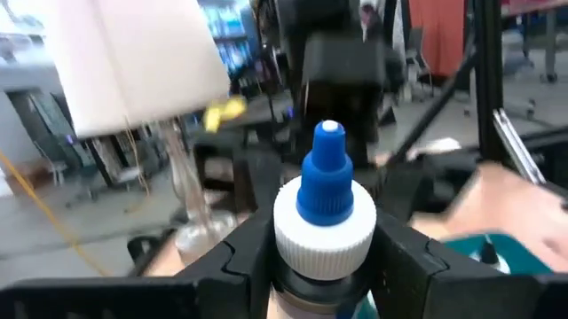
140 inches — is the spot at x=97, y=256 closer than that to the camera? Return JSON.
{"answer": true}
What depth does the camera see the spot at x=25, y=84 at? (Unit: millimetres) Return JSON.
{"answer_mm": 4689}
